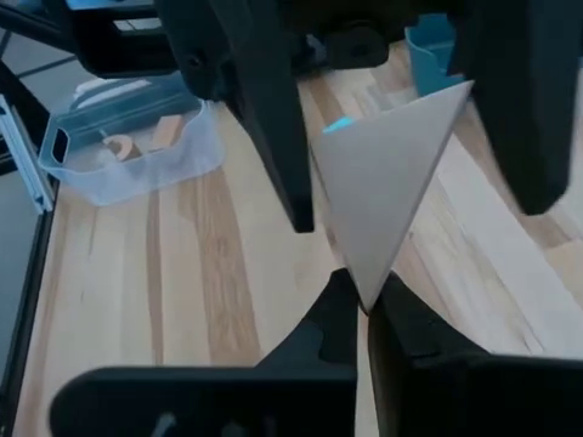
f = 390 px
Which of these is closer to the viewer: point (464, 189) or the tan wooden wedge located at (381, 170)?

the tan wooden wedge located at (381, 170)

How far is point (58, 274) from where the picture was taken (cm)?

45.3 centimeters

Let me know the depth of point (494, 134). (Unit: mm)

92 millimeters

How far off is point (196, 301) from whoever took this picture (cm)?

39.0 centimeters

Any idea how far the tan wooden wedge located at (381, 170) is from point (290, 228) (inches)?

12.7 inches

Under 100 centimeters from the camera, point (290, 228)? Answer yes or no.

yes

